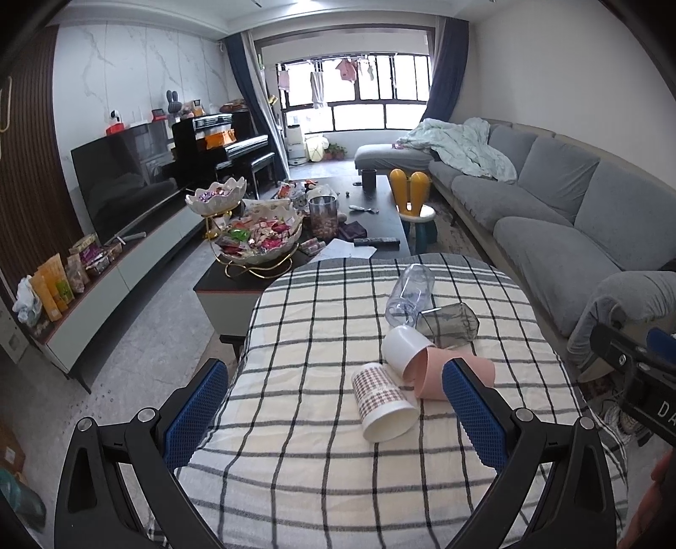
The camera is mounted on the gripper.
From the camera, how far is the surface at (440, 166) (m)? No need to be exact.
1.9

the surface at (507, 205) or the surface at (283, 161) nearer to camera
surface at (507, 205)

From the camera's point of view, is the surface at (399, 400) or the surface at (454, 150) farther away?
surface at (454, 150)

Depth to the surface at (149, 229), please. (Unit: m) No need to be exact.
1.4

How far away does the surface at (352, 121) sit from the point where this was shot (m)? No need to be exact.
4.0

distance the surface at (507, 205) and the surface at (454, 150)
(Unit: m) No need to be exact.
1.1

How long would a straight line from the surface at (283, 161) to the surface at (399, 400) be (m)? No need to be exact.
3.4

